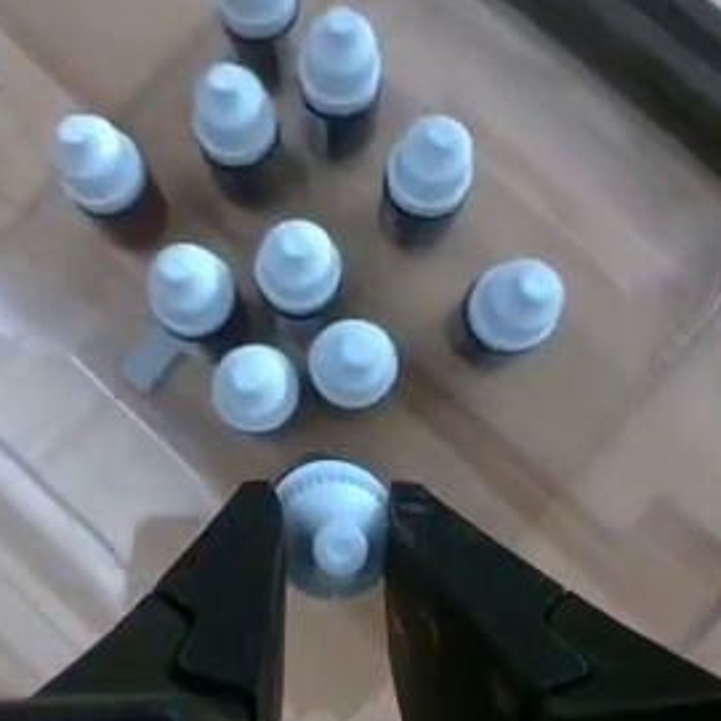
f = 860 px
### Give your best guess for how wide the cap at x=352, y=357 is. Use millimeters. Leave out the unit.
17

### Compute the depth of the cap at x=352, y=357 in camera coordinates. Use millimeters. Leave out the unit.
169

